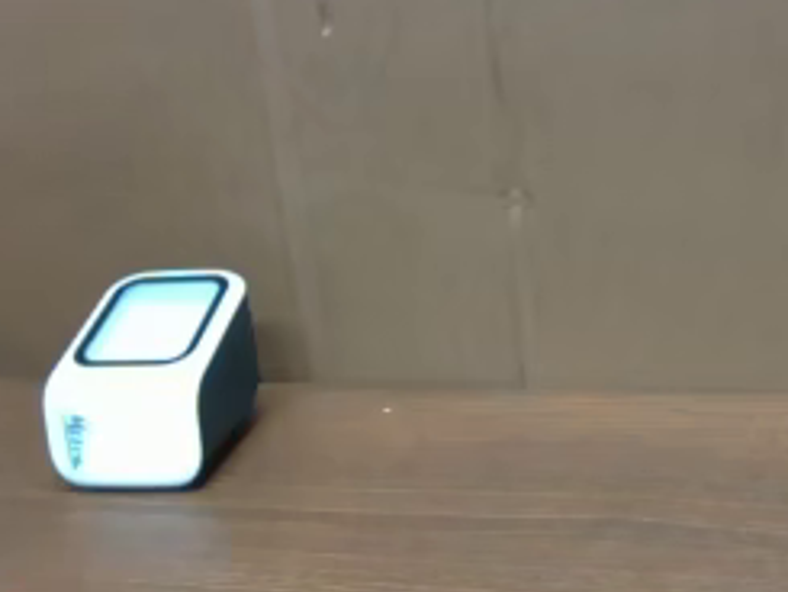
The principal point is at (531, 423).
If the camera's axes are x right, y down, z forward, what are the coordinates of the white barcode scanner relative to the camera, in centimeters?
(-20.1, -2.0, 54.9)
